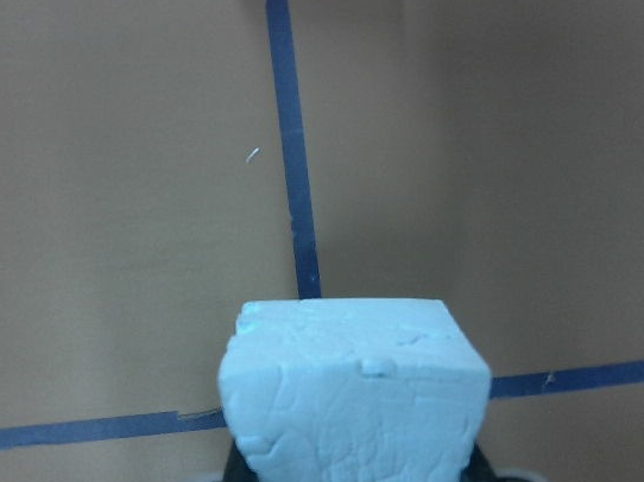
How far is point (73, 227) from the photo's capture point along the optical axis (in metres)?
0.239

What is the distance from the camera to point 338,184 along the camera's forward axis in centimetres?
24.0

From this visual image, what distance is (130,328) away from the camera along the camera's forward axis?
242 mm

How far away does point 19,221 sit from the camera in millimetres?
238

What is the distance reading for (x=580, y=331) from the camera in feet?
0.806

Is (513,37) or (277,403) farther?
(513,37)

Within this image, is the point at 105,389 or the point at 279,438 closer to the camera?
the point at 279,438

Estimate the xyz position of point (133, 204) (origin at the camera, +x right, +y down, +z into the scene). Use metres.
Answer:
(-0.082, -0.016, 0.239)

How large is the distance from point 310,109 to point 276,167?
0.029 metres

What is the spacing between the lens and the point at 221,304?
0.795 ft

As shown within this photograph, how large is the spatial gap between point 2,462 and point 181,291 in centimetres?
11.4

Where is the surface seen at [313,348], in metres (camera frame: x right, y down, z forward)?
(-0.002, 0.027, 0.136)

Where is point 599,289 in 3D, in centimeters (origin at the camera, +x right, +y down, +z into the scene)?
(12.1, 2.1, 24.4)

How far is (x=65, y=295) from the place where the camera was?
241 mm

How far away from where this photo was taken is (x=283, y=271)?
0.242 metres

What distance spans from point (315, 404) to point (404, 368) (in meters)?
0.022

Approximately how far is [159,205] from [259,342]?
0.120 meters

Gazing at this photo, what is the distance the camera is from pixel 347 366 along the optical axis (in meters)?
0.127

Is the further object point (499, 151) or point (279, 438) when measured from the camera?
point (499, 151)

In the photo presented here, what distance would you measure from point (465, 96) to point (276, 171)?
8.7 centimetres

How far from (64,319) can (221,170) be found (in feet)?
0.317
